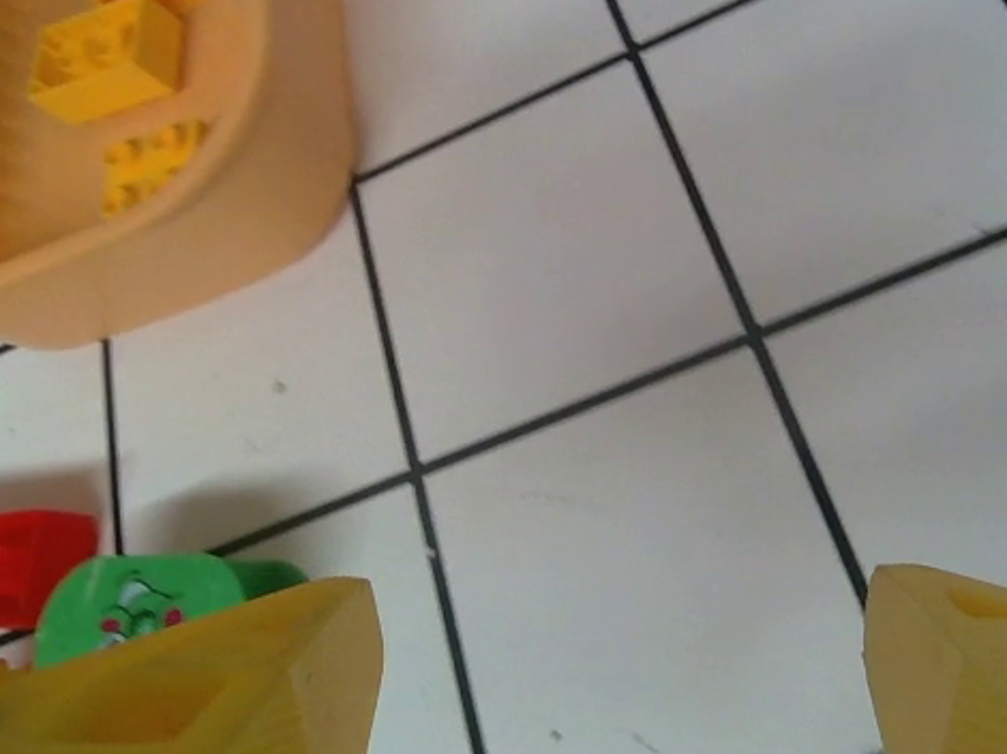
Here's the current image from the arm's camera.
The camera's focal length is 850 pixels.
the yellow brick located at (108, 61) end-to-end length: 55 mm.
the yellow brick located at (108, 61) measured width: 37 mm.
the orange tub z-depth: 213 mm.
